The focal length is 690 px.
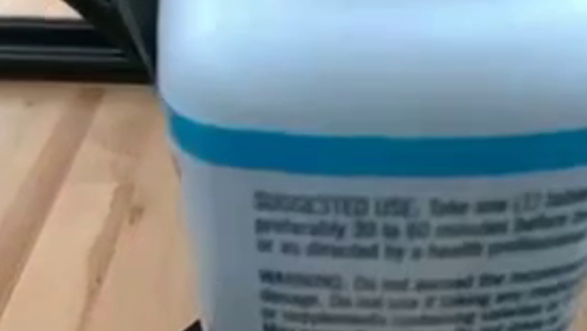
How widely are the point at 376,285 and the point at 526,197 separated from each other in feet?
0.05

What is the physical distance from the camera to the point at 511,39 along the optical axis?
5.0 centimetres

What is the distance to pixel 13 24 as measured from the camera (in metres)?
0.57

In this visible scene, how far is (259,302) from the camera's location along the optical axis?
6.3 centimetres

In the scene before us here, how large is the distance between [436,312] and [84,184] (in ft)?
1.32

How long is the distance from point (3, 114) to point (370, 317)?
495 millimetres

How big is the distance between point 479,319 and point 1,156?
45.3 centimetres

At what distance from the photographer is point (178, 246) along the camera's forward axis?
1.294 ft

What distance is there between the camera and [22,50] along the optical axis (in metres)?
0.55

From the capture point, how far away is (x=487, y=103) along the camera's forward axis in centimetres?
5.1

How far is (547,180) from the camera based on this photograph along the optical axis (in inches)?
2.15

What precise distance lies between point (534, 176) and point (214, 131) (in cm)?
2.5

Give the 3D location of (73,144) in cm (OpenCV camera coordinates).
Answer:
(-15.2, -1.4, 47.5)

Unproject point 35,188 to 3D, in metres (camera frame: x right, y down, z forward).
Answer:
(-0.164, 0.015, 0.433)

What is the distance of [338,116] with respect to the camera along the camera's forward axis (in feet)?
0.17

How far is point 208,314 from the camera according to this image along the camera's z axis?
0.07 m

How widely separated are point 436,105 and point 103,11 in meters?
0.49

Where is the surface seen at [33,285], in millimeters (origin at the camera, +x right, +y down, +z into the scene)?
(-141, 65, 367)
